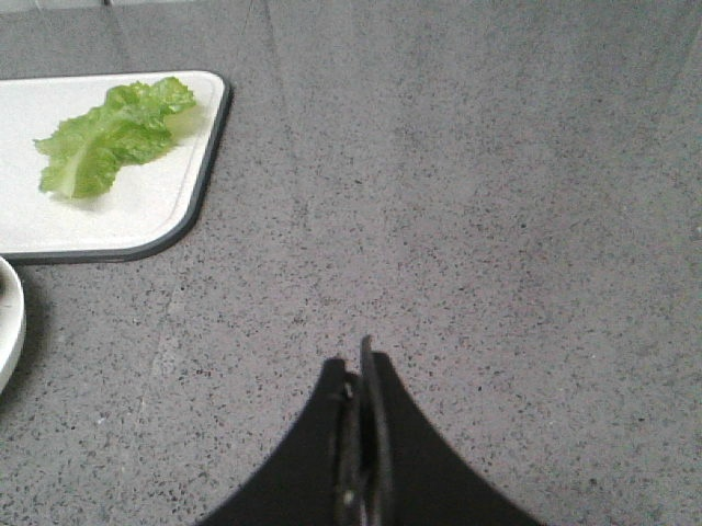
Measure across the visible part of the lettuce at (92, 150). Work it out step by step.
Physical span ≈ 14.2 cm
Endpoints: (39, 186), (187, 87)
Span in the image = √((187 − 39)² + (186 − 87)²) = 178 px
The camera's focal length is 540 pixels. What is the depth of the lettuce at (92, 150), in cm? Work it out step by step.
Distance = focal length × physical span ÷ span in the image = 540 × 14.2 ÷ 178 = 43.1 cm
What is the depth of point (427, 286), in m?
0.344
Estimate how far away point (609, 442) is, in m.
0.272
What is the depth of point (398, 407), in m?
0.089
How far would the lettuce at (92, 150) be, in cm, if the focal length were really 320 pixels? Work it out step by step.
Distance = focal length × physical span ÷ span in the image = 320 × 14.2 ÷ 178 = 25.5 cm
